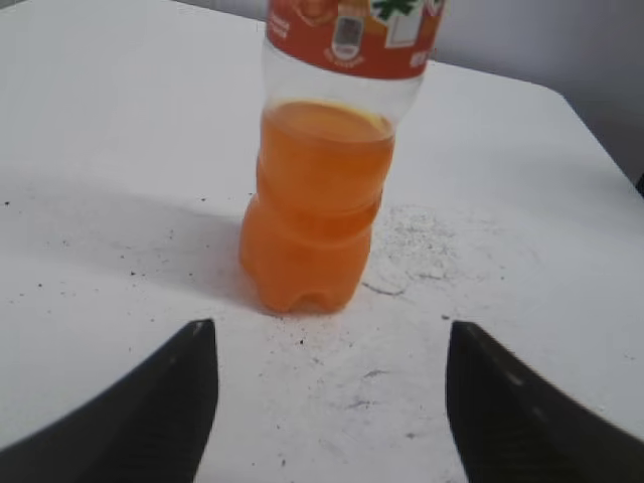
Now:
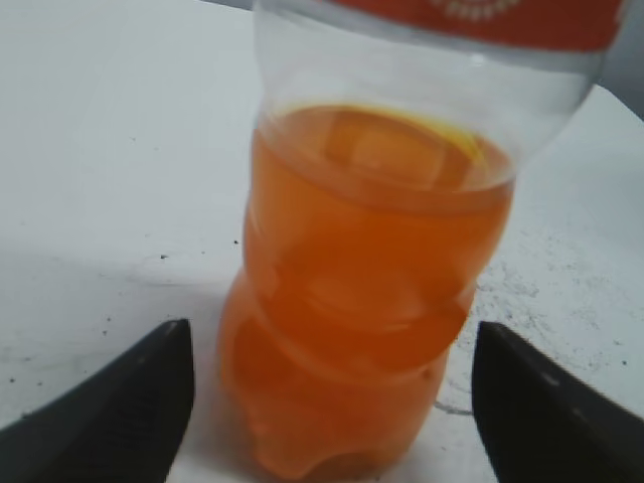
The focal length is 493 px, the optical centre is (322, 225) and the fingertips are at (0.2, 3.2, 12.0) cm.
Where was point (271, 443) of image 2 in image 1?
[269, 287]
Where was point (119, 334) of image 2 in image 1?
[179, 239]
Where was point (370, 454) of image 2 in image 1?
[326, 298]
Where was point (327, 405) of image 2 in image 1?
[298, 259]
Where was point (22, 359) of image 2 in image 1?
[126, 247]
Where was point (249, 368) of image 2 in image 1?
[256, 244]
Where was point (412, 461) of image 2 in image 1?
[350, 311]
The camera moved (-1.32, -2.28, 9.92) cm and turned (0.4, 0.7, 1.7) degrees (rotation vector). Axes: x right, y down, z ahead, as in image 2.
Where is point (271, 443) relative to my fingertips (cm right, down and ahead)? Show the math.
In image 1: (269, 287)
Lens distortion: small
With the camera's turn undone = (269, 287) rotated by (-0.4, -0.7, -1.7) degrees = (265, 292)
Parallax in y = 292 - 443 = -151 px
Pixels from centre = 292 - 225 = 67 px
Depth = (focal length * move down - pixels from centre * move ahead) / parallax = (493 * (-2.28) - 67 * 9.92) / (-151) = (-1124.04 - 664.64) / (-151) = -1788.68 / (-151) = 11.8 cm
Right of the camera = (x - centre x) * depth / focal length = (271 - 322) * 11.8 / 493 = -1.2 cm
Down from the camera = (y - centre y) * depth / focal length = (443 - 225) * 11.8 / 493 = 5.2 cm
From the fingertips = (right, down, depth) - fingertips = (-1.2, 5.2, 11.8) - (0.2, 3.2, 12.0) = (-1.4, 2.0, -0.2) cm
Between the fingers? maybe
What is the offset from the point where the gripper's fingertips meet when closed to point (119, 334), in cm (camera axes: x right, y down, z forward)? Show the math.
In image 1: (179, 239)
Lens distortion: small
With the camera's turn undone = (179, 239) rotated by (-0.4, -0.7, -1.7) degrees = (173, 247)
Parallax in y = 247 - 334 = -87 px
Pixels from centre = 247 - 225 = 22 px
Depth = (focal length * move down - pixels from centre * move ahead) / parallax = (493 * (-2.28) - 22 * 9.92) / (-87) = (-1124.04 - 218.24) / (-87) = -1342.28 / (-87) = 15.4 cm
Right of the camera = (x - centre x) * depth / focal length = (119 - 322) * 15.4 / 493 = -6.3 cm
Down from the camera = (y - centre y) * depth / focal length = (334 - 225) * 15.4 / 493 = 3.4 cm
From the fingertips = (right, down, depth) - fingertips = (-6.3, 3.4, 15.4) - (0.2, 3.2, 12.0) = (-6.5, 0.2, 3.4) cm
Between the fingers? no
